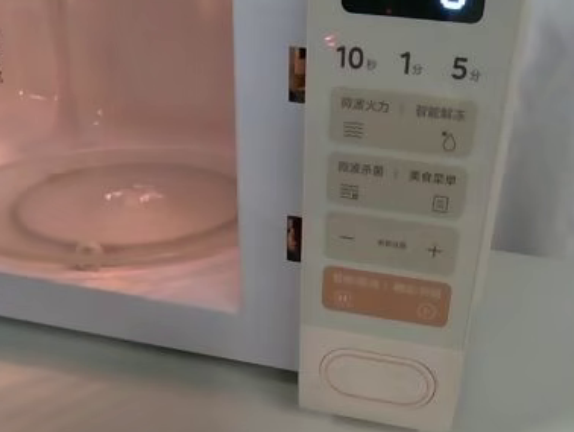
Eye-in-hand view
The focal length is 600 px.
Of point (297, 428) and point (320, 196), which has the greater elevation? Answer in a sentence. It's point (320, 196).
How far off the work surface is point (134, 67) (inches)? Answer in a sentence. It's 4.5 inches up.
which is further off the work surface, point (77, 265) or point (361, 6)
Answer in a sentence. It's point (361, 6).
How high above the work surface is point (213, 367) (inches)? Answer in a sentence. It's 0.0 inches up.
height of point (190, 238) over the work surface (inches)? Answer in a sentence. It's 1.9 inches up.
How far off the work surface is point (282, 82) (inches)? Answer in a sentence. Its height is 7.0 inches.
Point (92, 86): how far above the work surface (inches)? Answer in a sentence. Its height is 3.7 inches.
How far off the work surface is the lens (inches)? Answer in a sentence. The camera is at 8.9 inches.
